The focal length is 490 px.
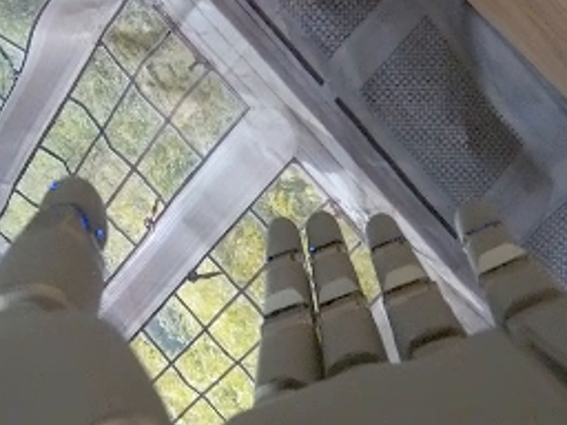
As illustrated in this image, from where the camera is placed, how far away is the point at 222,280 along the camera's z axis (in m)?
0.541

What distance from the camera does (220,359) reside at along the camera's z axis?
564mm

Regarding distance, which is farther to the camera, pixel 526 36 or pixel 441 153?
pixel 441 153

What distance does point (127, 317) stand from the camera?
594 mm

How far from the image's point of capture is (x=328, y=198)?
0.511 meters

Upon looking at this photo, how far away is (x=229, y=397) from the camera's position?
1.885ft

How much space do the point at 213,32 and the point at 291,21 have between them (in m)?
0.077

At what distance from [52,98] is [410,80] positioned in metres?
0.385

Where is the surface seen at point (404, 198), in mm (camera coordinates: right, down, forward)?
(125, -12, 512)

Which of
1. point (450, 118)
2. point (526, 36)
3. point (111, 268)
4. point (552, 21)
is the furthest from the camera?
point (111, 268)

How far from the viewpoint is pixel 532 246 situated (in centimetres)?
53.8

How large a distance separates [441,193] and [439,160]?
0.104 ft

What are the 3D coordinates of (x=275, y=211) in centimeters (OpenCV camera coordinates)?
(-0.8, 0.0, 52.2)

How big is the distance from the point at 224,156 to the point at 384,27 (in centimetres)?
19.5

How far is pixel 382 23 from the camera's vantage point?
49.5 cm

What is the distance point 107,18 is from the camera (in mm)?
514

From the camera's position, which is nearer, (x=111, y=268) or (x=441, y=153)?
(x=441, y=153)

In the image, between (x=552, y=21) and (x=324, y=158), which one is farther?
(x=324, y=158)

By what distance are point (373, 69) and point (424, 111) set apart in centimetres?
6.5

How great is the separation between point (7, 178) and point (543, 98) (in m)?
0.611

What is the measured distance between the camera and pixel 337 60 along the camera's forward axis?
1.622 ft

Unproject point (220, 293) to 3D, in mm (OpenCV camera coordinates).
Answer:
(-70, 84, 545)

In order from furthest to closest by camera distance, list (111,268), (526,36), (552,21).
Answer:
(111,268) > (526,36) > (552,21)
